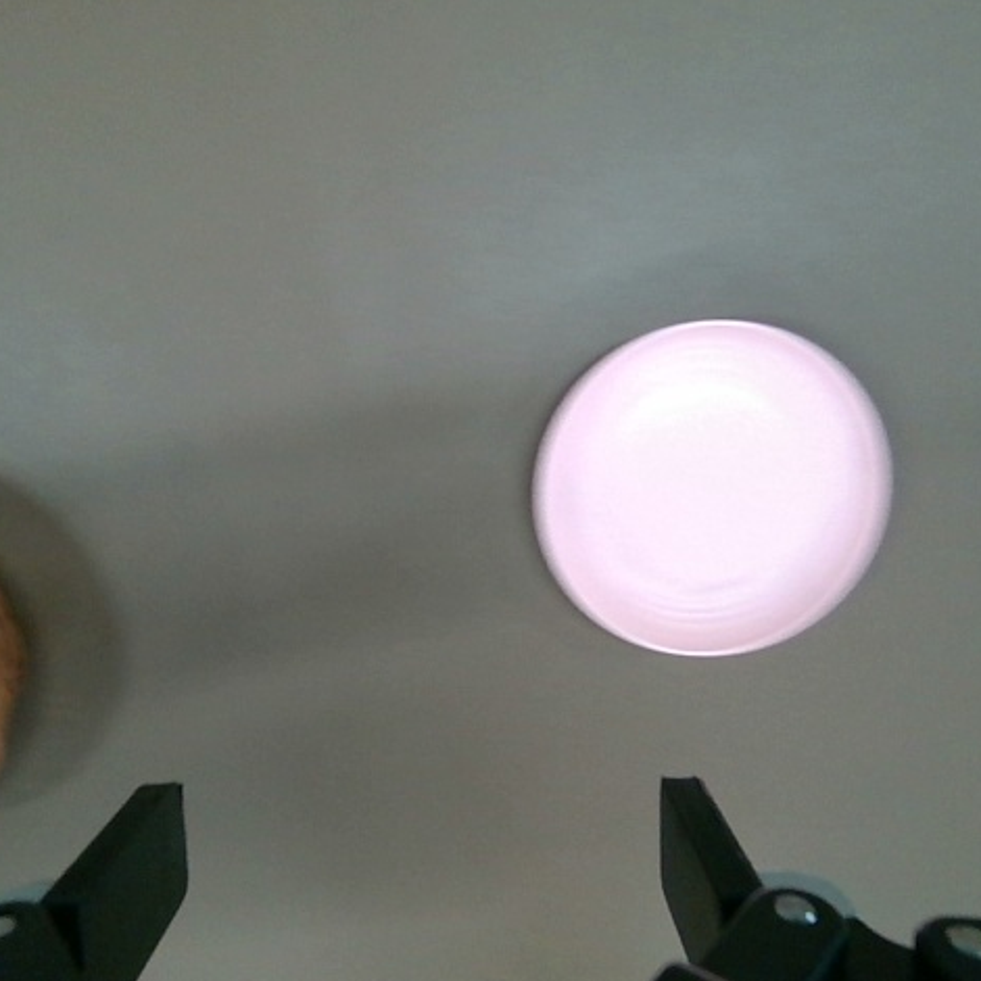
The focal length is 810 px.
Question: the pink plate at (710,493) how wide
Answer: Approximately 205 millimetres.

